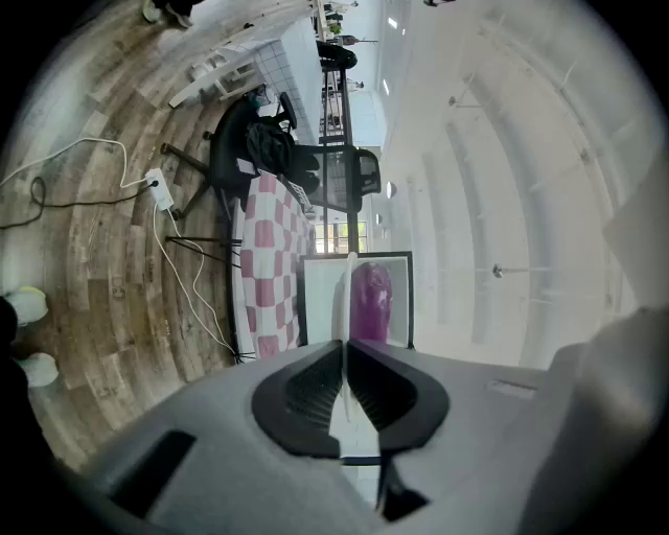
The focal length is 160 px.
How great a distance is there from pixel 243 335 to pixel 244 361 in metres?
0.208

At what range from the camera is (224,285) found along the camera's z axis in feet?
3.669

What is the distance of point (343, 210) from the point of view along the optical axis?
100.2 cm

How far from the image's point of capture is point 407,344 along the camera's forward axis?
604 mm

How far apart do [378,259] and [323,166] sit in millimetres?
793

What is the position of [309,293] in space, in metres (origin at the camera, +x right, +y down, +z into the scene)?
(-0.120, 0.117, 0.669)

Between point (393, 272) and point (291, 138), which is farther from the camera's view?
point (291, 138)

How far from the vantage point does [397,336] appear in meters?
0.675

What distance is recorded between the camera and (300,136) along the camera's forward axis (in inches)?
36.65

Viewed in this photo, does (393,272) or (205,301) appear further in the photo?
(205,301)

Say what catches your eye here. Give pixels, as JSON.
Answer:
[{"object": "eggplant", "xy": [372, 297]}, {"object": "power strip", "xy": [159, 188]}]

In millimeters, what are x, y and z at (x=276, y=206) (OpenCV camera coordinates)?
(-213, -208, 510)

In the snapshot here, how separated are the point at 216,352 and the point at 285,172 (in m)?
1.393

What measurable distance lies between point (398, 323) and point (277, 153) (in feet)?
3.510

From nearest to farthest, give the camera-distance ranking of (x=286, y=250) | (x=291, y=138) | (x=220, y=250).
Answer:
(x=286, y=250) → (x=291, y=138) → (x=220, y=250)

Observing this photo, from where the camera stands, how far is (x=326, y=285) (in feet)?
2.169

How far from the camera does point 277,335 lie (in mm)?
486

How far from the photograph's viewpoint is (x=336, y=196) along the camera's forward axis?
0.999 meters
